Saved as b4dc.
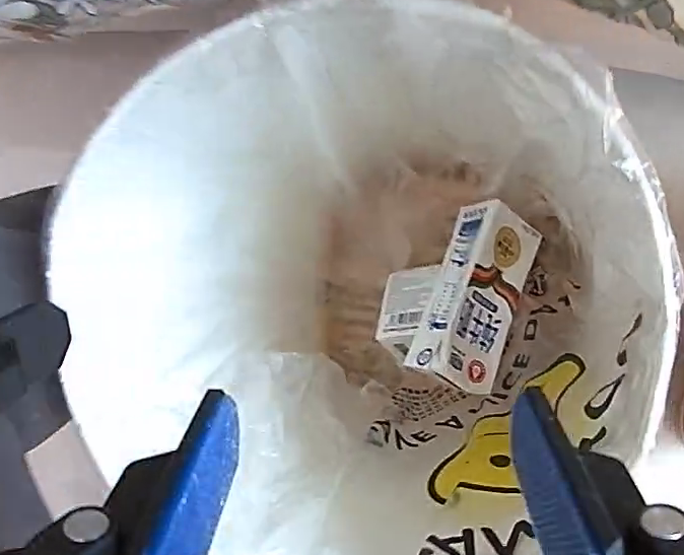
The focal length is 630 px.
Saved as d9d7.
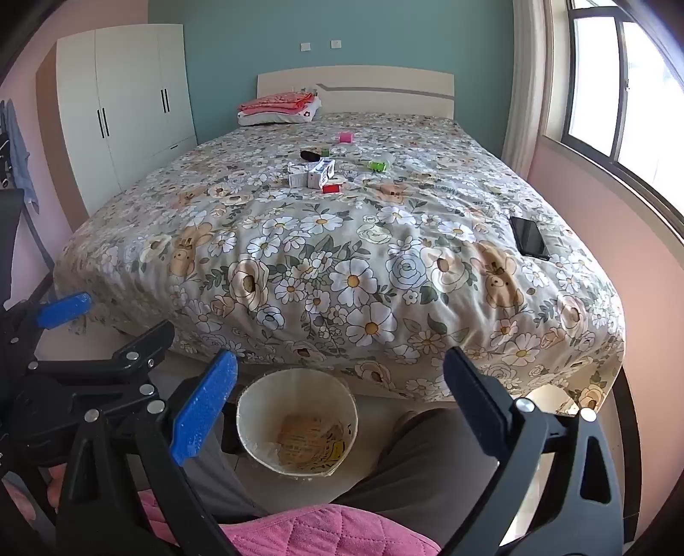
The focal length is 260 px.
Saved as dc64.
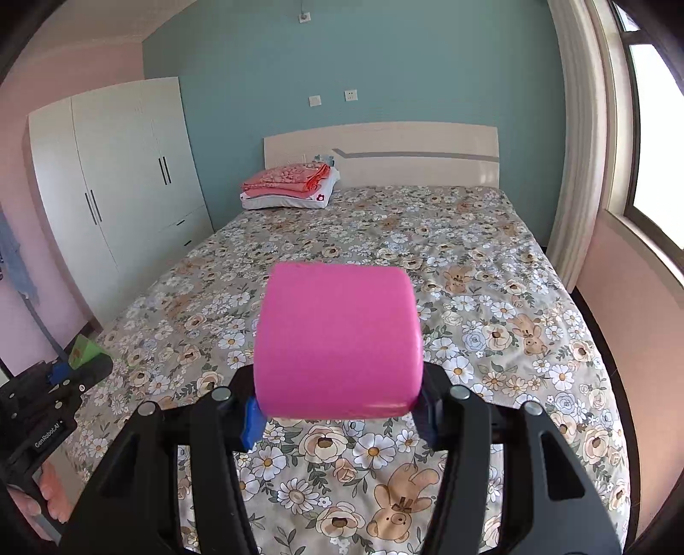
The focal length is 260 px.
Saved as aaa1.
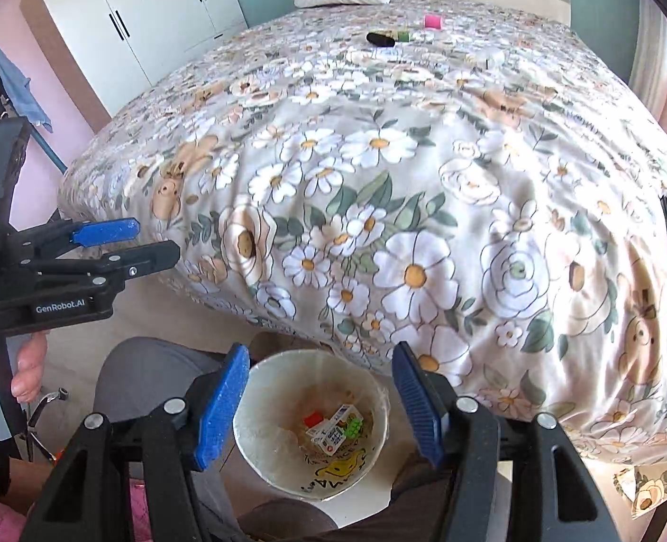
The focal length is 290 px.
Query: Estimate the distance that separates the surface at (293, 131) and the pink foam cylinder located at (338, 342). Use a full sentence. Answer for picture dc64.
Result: The actual distance between the surface at (293, 131) and the pink foam cylinder located at (338, 342) is close to 213 cm.
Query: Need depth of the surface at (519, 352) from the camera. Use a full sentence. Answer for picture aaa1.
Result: The camera's distance to the surface at (519, 352) comes out to 19 cm.
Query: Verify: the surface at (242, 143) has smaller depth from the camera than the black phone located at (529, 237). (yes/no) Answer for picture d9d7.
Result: No.
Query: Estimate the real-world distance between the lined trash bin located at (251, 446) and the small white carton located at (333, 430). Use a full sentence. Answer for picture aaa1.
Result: From the lined trash bin located at (251, 446) to the small white carton located at (333, 430) it is 20 cm.
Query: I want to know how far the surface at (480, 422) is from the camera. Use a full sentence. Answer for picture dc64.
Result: Measured from the camera, the surface at (480, 422) is 6 cm away.
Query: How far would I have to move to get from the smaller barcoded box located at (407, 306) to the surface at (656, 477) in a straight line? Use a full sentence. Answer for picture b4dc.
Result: The estimated distance from the surface at (656, 477) to the smaller barcoded box located at (407, 306) is 27 cm.
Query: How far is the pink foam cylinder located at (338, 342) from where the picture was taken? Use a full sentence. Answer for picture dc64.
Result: The depth of the pink foam cylinder located at (338, 342) is 8 cm.
